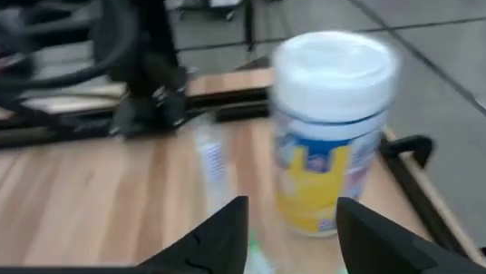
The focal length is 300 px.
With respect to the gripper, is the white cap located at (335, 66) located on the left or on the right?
right

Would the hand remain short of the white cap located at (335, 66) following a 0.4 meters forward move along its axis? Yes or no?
No.

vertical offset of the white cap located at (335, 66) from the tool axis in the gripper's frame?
0.041 meters up.

